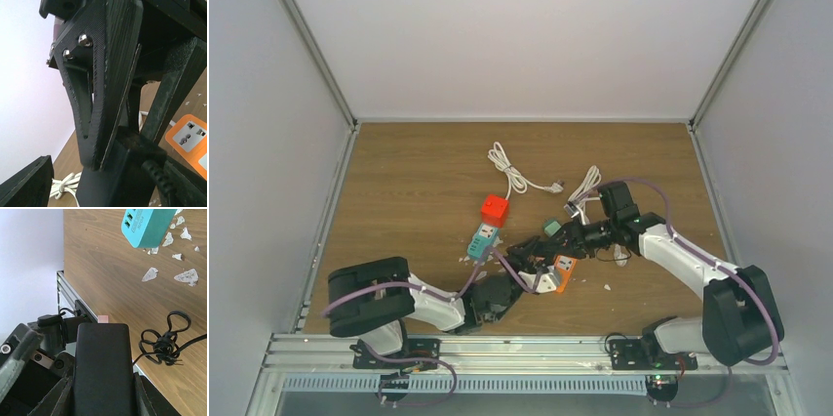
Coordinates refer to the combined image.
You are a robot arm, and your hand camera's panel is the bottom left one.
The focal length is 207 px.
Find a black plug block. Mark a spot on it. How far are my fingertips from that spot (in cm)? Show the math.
Where the fingertips would meet: pixel (103, 386), depth ≈ 9.6 cm
Black plug block: pixel (102, 362), depth ≈ 8.9 cm
Ahead = object depth - fingertip depth = 8.9 - 9.6 = -0.7 cm
Right of the fingertips ≈ -0.1 cm
Down from the fingertips ≈ -1.3 cm
Total distance = √(ahead² + right² + down²) = √((-0.7)² + (-0.1)² + (-1.3)²) = 1.5 cm
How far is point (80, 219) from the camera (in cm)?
48.4
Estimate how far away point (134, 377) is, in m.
0.090
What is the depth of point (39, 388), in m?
0.156
